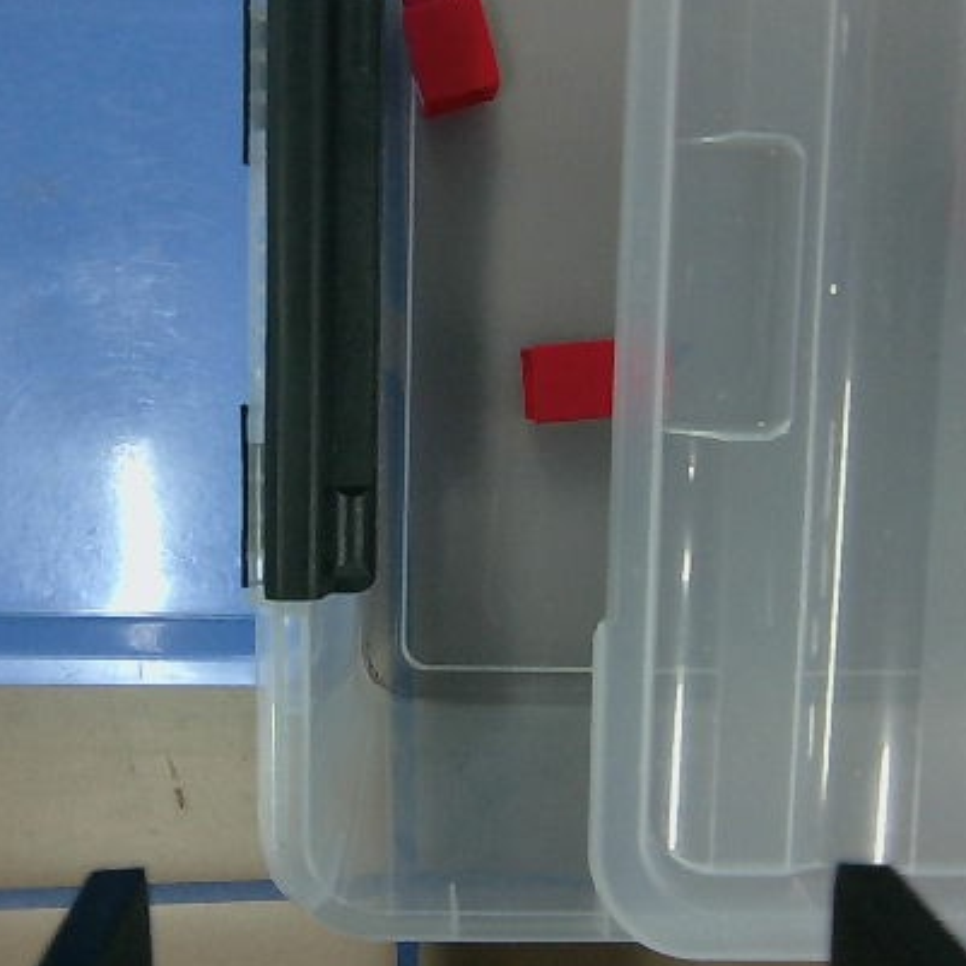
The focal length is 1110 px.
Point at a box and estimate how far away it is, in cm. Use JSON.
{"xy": [331, 844], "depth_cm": 33.6}
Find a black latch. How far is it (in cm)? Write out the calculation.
Position in the image: (311, 283)
Edges: (266, 273), (379, 274)
Size in the image = sqrt((379 - 266)^2 + (274 - 273)^2) = 113 px
True size ≈ 3.2 cm
Distance = focal length * true size / size in the image = 1110 * 3.2 / 113 = 31.4 cm
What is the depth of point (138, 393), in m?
0.48
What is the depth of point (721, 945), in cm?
29.3
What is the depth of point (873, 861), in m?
0.34
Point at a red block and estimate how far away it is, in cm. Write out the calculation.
Position in the image: (454, 32)
Edges: (404, 42), (488, 21)
Size in the image = sqrt((488 - 404)^2 + (42 - 21)^2) = 87 px
True size ≈ 3.4 cm
Distance = focal length * true size / size in the image = 1110 * 3.4 / 87 = 43.4 cm
